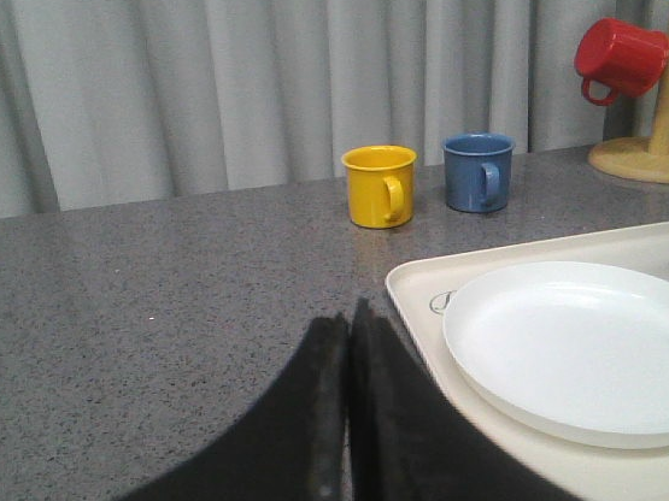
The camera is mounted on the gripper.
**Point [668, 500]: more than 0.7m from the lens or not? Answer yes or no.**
no

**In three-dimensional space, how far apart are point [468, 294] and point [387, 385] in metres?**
0.378m

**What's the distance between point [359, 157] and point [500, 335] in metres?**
0.285m

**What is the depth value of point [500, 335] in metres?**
0.429m

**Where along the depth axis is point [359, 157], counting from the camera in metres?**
0.642m

